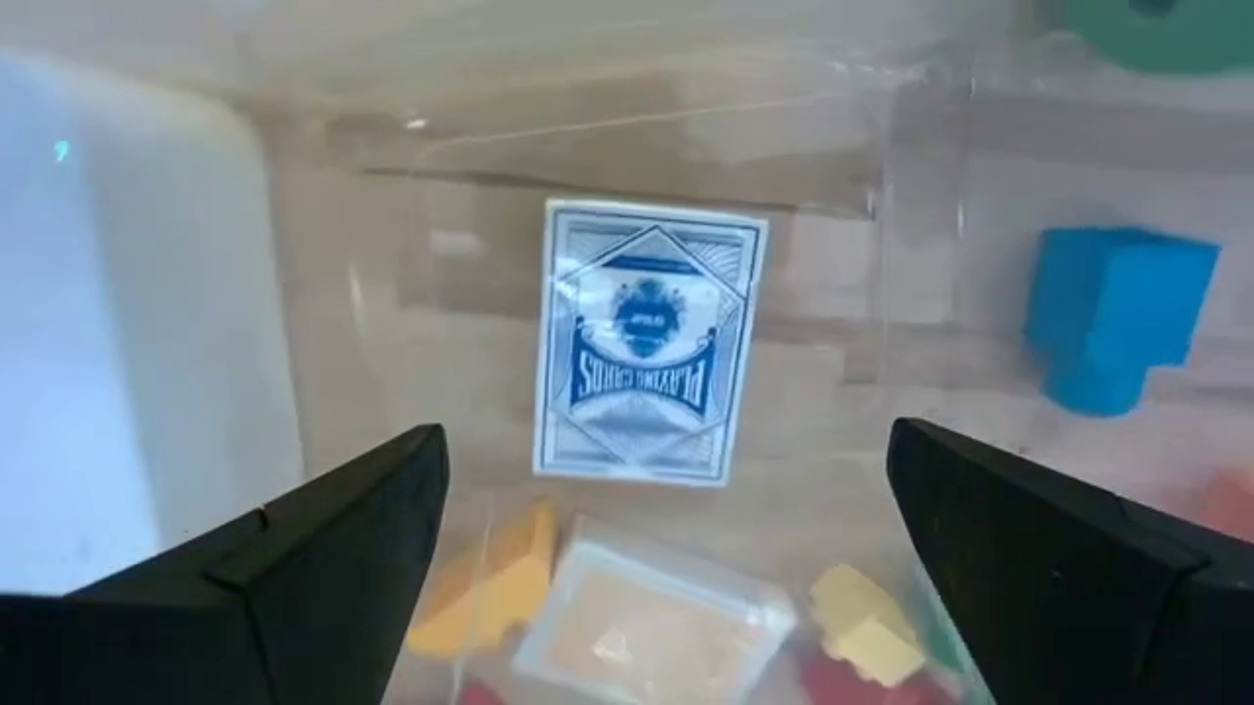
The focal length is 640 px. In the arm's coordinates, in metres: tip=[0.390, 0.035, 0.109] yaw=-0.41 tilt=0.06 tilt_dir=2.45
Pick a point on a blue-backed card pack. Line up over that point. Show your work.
Blue-backed card pack: at (651, 337)
Where the gripper would land: (677, 307)
Error right in the image ≈ -0.008 m
Error up in the image ≈ -0.010 m
Image right, in the arm's axes = (cos(yaw), sin(yaw)) = (cos(-0.41), sin(-0.41)) = (0.917, -0.399)
Image up, in the arm's axes = (-sin(yaw), cos(yaw)) = (0.399, 0.917)
Move = error right × image right + error up × image up = -0.008 × (0.917, -0.399) + (-0.010) × (0.399, 0.917) = (-0.011, -0.006) m
New position = tip + move = (0.390, 0.035) + (-0.011, -0.006) = (0.379, 0.029) m
Distance to move = √((-0.011)² + (-0.006)²) = 0.013 m
Lined up before the move (within 0.02 m)? 0.013 < 0.02, so yes
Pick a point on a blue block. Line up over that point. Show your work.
Blue block: at (1108, 314)
Where the gripper would land: (677, 307)
Error right in the image ≈ 0.127 m
Error up in the image ≈ 0.001 m
Image right, in the arm's axes = (cos(yaw), sin(yaw)) = (cos(-0.41), sin(-0.41)) = (0.917, -0.399)
Image up, in the arm's axes = (-sin(yaw), cos(yaw)) = (0.399, 0.917)
Move = error right × image right + error up × image up = 0.127 × (0.917, -0.399) + 0.001 × (0.399, 0.917) = (0.117, -0.050) m
New position = tip + move = (0.390, 0.035) + (0.117, -0.050) = (0.507, -0.015) m
Distance to move = √(0.117² + (-0.050)²) = 0.127 m
Lined up before the move (within 0.02 m)? 0.127 ≥ 0.02, so no
